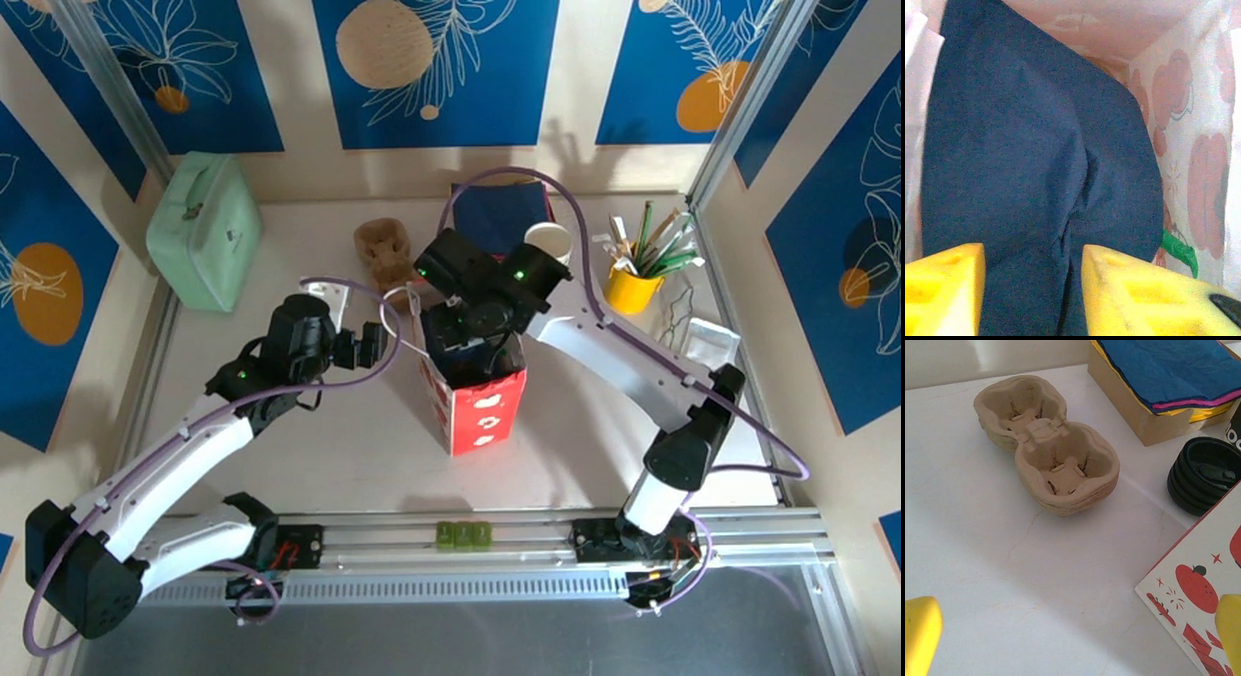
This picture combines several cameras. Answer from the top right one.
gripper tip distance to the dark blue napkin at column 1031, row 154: 2.3 in.
